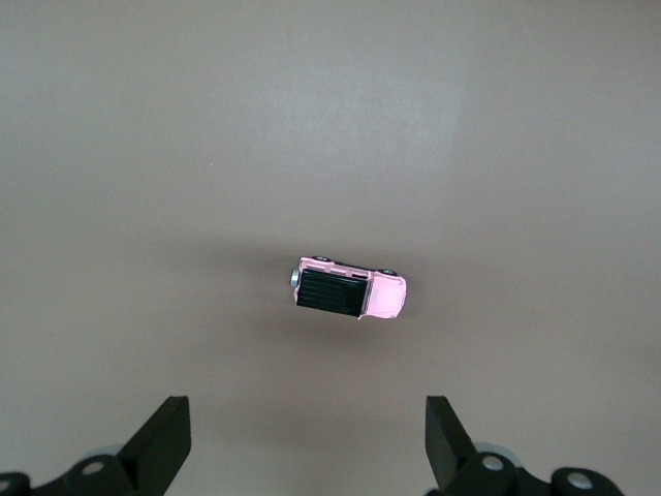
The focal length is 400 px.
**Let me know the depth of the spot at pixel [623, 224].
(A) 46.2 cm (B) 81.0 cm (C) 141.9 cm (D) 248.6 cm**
A

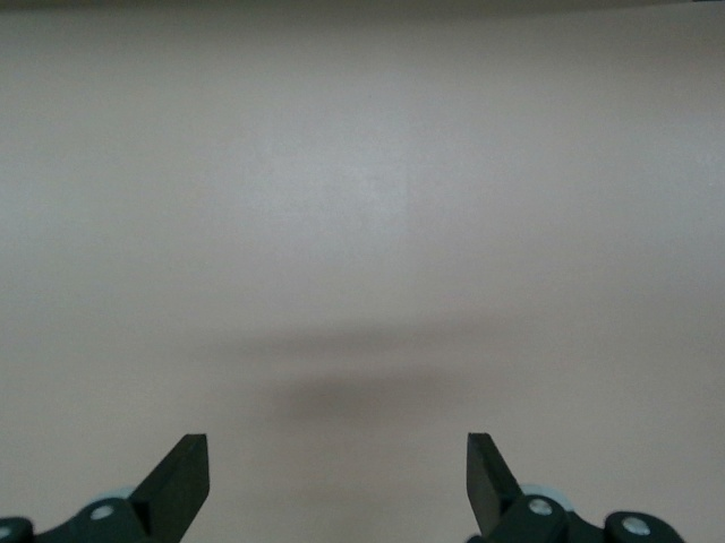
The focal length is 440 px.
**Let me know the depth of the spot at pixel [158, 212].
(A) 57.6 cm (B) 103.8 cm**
A

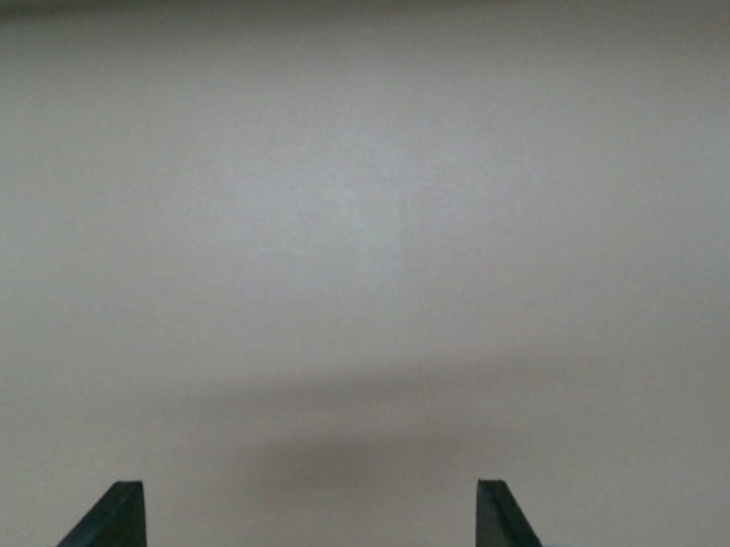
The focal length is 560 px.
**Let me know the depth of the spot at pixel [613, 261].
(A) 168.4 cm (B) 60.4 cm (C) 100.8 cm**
B

